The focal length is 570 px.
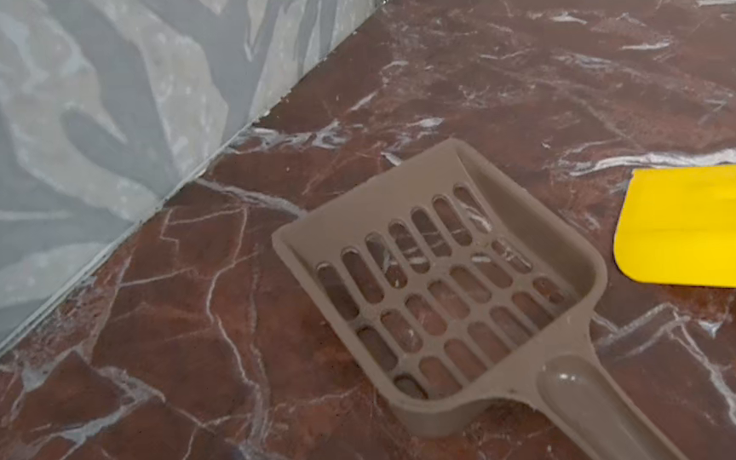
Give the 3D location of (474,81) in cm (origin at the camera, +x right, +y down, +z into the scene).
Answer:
(6.4, -8.1, 32.6)

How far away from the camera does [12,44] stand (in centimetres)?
28.5

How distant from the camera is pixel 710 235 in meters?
0.194

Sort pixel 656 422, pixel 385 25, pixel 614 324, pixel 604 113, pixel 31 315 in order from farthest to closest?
pixel 385 25
pixel 31 315
pixel 604 113
pixel 614 324
pixel 656 422

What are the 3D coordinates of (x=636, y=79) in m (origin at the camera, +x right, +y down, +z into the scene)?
(0.155, -0.081, 0.303)

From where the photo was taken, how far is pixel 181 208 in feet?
0.925

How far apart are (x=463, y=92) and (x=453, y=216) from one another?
10.6cm

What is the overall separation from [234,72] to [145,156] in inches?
3.15

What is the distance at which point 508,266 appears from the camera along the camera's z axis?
0.729 ft

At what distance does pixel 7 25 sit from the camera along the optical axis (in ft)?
0.925

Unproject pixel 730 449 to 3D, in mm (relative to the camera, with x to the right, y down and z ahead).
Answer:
(112, 64, 159)

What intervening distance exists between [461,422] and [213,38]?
287 millimetres

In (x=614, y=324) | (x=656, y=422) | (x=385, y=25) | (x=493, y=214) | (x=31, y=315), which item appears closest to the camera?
(x=656, y=422)

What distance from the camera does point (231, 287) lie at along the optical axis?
24.3 cm

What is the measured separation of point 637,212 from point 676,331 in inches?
2.01

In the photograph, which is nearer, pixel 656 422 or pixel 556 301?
pixel 656 422

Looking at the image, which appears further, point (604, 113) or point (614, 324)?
point (604, 113)

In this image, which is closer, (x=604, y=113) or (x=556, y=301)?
(x=556, y=301)

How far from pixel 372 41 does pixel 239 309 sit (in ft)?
0.673

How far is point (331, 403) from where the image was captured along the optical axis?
0.198m

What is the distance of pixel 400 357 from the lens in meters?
0.204

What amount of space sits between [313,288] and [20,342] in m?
0.114

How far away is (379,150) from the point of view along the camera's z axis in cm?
29.2
